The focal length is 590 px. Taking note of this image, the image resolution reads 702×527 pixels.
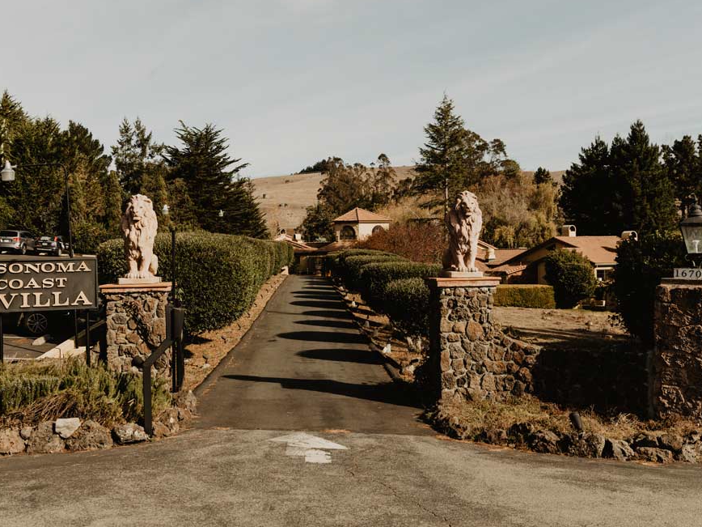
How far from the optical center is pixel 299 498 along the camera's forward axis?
6.00 meters

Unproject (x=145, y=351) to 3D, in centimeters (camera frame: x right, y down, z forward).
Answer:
(-400, 172, 1146)

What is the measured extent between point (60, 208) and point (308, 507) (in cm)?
4894

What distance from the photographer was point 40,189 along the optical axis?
48.0m

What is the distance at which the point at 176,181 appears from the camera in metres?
52.4

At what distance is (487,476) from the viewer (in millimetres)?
7109

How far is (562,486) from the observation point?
22.4ft

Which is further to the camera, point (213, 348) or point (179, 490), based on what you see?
point (213, 348)

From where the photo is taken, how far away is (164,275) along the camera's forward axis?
16.6 m

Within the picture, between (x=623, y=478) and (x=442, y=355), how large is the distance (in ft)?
14.0

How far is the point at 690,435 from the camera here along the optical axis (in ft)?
29.6

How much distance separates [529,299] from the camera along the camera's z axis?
4172cm

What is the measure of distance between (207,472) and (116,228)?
46883mm

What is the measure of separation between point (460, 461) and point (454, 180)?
5619 cm

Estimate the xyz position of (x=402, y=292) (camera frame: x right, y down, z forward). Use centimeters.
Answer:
(162, 92, 1862)

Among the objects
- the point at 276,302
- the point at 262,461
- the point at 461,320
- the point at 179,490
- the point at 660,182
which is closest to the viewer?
the point at 179,490

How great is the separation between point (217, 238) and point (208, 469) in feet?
40.0

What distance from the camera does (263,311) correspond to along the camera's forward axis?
96.1ft

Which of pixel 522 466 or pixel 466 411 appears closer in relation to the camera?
pixel 522 466

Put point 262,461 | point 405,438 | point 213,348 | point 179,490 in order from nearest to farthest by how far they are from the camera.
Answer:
point 179,490, point 262,461, point 405,438, point 213,348

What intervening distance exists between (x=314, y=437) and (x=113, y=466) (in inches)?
112

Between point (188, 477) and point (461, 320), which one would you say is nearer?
point (188, 477)

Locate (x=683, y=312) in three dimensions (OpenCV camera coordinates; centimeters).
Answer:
(540, 80, 959)
